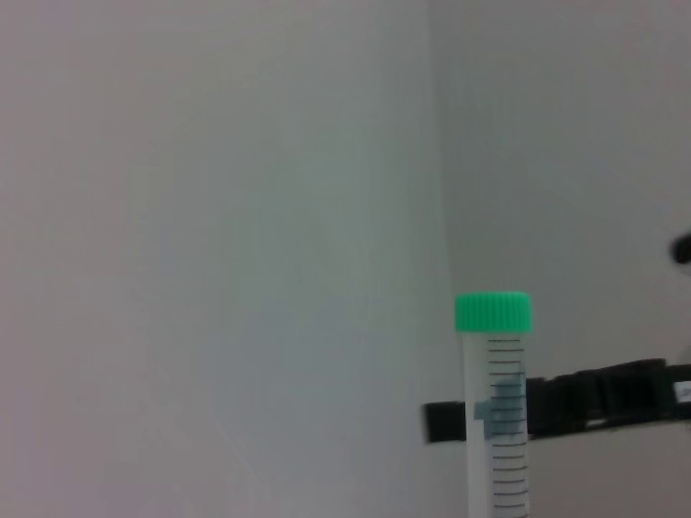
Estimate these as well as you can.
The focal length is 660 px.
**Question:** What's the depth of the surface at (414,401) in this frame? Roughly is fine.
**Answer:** Approximately 69 cm.

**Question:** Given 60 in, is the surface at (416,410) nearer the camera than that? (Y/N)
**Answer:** Y

